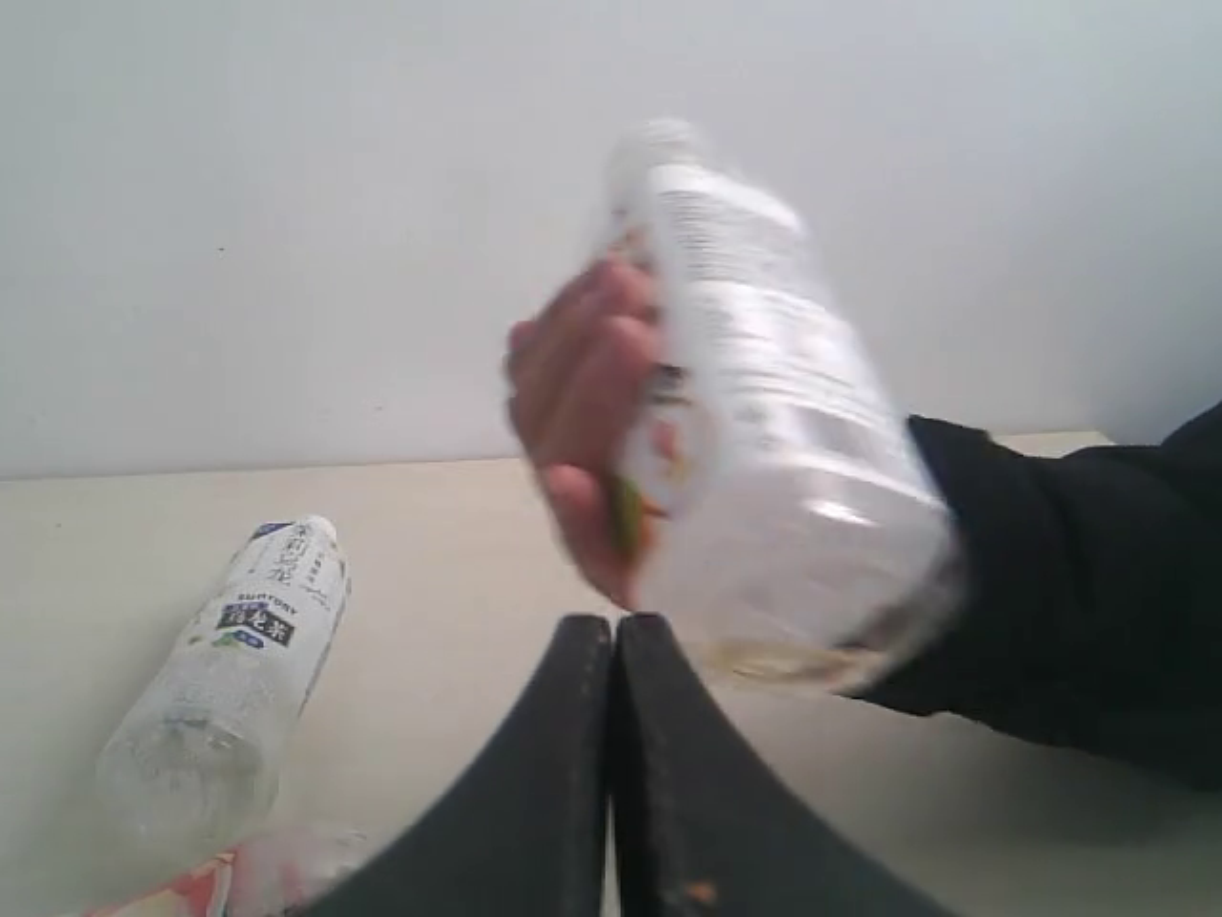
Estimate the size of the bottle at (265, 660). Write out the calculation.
Actual size ≈ 16.4 cm
Endpoints: (140, 847), (339, 551)
Size in pixels = √((339 - 140)² + (847 - 551)²) = 357 px
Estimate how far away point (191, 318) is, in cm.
62.7
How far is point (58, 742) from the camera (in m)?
0.433
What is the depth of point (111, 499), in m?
0.648
